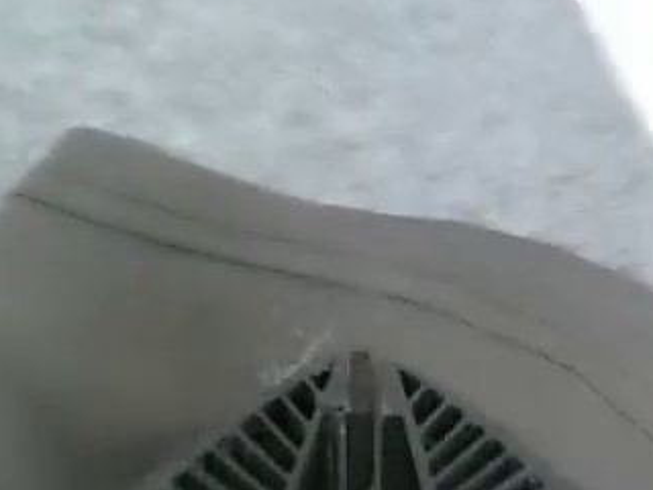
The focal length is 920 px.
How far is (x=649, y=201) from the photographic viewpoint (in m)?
0.392

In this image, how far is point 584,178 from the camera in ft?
1.251

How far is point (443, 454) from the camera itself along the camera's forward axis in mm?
112

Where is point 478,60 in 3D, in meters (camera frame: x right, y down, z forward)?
(0.066, -0.081, 0.398)

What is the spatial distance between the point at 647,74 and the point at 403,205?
0.598 ft

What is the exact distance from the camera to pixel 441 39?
0.394 meters

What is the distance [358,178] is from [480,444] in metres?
0.219

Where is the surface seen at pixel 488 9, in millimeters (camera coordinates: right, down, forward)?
(76, -111, 425)

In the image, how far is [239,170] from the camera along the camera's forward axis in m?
0.302

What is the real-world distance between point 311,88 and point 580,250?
12.2cm

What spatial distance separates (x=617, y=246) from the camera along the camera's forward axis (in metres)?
0.365

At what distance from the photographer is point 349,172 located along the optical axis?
32.3 cm

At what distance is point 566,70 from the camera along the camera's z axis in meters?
0.426

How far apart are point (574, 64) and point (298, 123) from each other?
17.2cm

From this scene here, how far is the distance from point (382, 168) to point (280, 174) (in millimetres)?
42

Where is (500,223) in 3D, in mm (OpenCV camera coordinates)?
(66, -8, 342)

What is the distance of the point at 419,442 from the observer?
0.370ft
